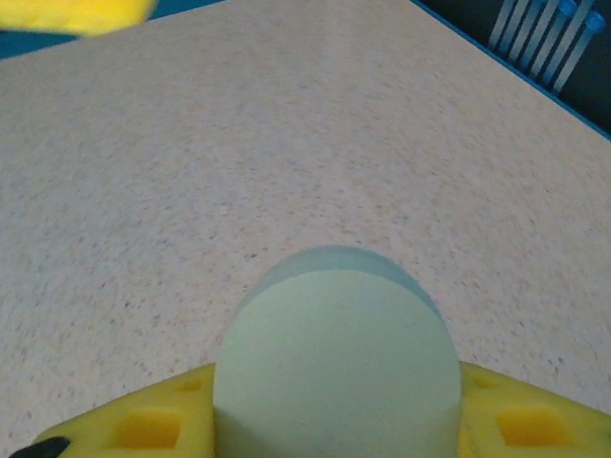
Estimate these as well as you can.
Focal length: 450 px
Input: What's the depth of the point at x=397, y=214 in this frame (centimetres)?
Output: Close to 41.7 centimetres.
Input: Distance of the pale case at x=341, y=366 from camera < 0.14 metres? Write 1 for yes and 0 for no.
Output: 1
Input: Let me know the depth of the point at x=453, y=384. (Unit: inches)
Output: It's 2.7 inches away.
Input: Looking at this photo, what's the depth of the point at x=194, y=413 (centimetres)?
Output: Approximately 7.1 centimetres.
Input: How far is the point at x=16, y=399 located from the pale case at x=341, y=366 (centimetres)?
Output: roughly 33.4 centimetres
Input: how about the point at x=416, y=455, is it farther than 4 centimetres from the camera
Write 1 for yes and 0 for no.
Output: 1
